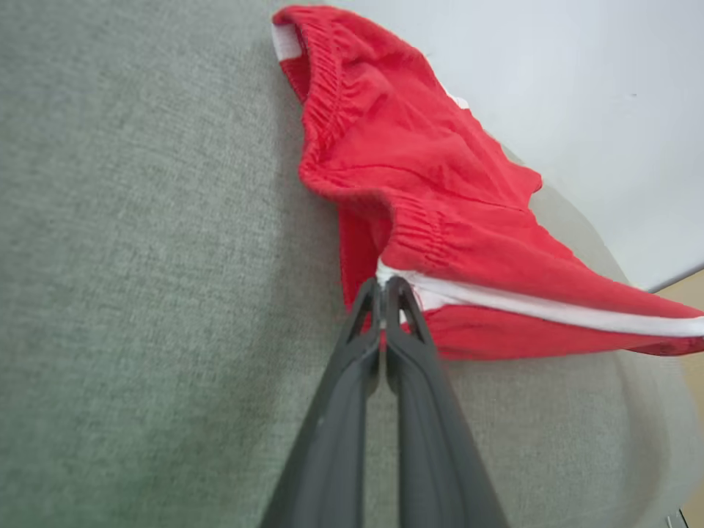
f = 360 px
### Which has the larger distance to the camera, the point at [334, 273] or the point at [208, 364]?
The point at [334, 273].

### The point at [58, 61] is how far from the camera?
4.9 inches.

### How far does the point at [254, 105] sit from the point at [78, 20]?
2.7 inches.

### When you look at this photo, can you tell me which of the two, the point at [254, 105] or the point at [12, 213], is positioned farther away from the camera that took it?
The point at [254, 105].

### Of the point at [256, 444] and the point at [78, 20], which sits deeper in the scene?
The point at [78, 20].

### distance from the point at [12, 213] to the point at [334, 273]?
4.2 inches.

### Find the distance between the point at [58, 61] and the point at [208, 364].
4.5 inches.

